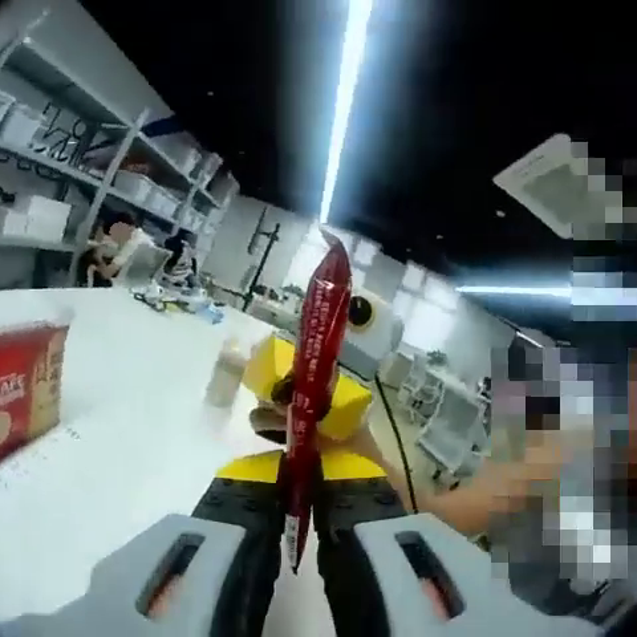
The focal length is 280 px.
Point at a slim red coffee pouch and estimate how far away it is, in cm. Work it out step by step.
Location: (323, 315)
Edge pixels: (292, 398), (328, 404)
Apparent size = √((328 - 292)² + (404 - 398)²) = 36 px
Physical size ≈ 1.2 cm
Depth = focal length × physical size / apparent size = 280 × 1.2 / 36 = 9.3 cm
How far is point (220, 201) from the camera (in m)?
4.167
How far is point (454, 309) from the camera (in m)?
5.083
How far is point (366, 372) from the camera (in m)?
0.205
